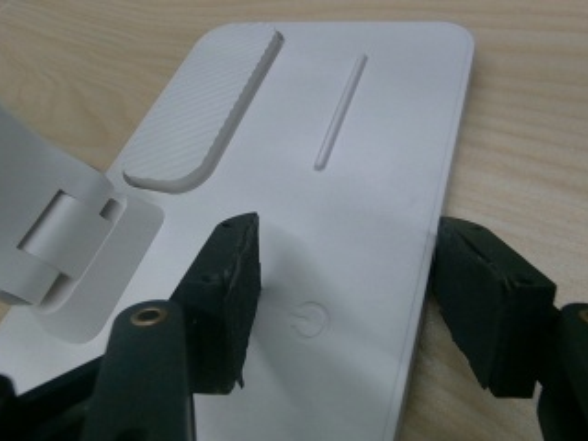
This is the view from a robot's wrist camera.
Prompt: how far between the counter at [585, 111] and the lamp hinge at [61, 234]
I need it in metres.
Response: 0.164

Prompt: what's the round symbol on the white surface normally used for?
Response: marking an on/off button

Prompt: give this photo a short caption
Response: robot gripper over a white device base

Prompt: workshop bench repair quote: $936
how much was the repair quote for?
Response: $936

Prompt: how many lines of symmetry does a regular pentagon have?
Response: a regular pentagon has five lines of symmetry.

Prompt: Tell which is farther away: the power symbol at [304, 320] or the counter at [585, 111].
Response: counter

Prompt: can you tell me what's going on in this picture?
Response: two dark gripper fingers are positioned around the edge of a flat white device with a hinged arm, which sits on a light wood-grain surface.

